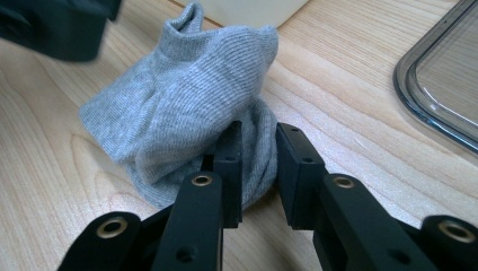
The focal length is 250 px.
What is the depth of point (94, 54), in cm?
7.9
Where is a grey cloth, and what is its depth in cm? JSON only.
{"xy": [173, 101], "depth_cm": 8.0}
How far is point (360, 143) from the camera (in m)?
0.112
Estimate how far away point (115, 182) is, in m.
0.116
